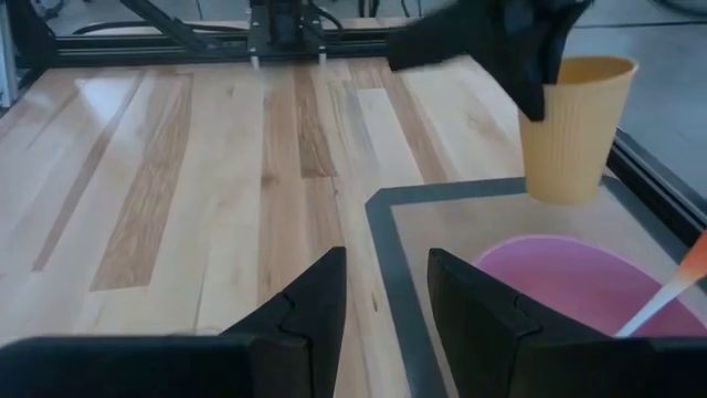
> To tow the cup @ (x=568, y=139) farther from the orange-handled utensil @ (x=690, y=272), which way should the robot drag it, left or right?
left
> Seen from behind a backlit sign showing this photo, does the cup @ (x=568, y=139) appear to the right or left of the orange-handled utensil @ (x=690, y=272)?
right
